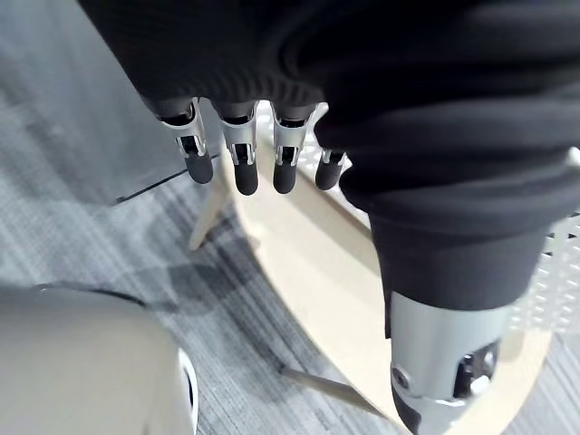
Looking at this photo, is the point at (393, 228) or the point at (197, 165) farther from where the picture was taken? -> the point at (197, 165)
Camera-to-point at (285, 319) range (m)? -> around 0.608 metres
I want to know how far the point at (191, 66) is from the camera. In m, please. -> around 0.073 metres
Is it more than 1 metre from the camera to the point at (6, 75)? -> no
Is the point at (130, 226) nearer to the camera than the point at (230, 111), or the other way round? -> the point at (230, 111)
